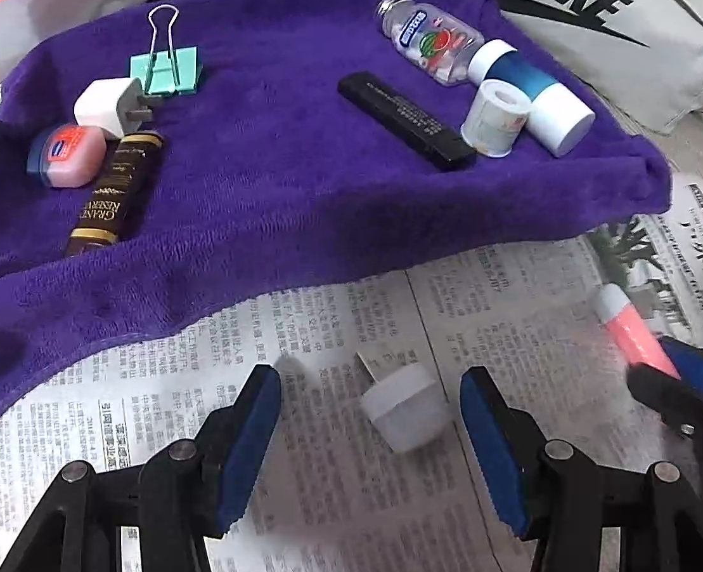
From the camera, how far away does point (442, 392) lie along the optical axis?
0.13 m

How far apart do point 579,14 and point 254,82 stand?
25.4 cm

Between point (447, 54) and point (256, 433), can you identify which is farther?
point (447, 54)

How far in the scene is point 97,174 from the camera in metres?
0.15

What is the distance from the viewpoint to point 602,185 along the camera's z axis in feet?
0.49

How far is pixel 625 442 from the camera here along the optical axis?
12.4 centimetres

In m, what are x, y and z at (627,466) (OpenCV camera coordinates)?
(0.113, 0.076, 0.118)

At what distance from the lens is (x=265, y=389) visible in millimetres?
106

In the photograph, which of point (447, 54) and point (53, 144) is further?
point (447, 54)

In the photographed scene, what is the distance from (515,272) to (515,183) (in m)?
0.04

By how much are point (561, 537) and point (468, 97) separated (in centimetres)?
22.4

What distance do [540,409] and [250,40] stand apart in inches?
10.32

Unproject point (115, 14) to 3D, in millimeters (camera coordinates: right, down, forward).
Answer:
(-161, -177, 175)

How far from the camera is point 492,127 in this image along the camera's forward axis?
16.9 cm

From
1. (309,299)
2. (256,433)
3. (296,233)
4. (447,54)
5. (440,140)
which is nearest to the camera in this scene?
(256,433)

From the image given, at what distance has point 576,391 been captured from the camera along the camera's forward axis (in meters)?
0.13

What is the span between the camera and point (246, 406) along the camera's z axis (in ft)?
0.31

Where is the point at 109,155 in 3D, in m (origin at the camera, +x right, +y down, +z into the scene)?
(-0.119, -0.062, 0.156)

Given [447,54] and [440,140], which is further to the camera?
[447,54]

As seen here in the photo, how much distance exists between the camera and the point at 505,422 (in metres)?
0.09

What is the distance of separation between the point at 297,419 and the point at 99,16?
33.7 centimetres

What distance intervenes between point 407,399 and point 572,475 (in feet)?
0.18

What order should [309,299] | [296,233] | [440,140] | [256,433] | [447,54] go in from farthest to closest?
[447,54] > [440,140] > [309,299] > [296,233] > [256,433]
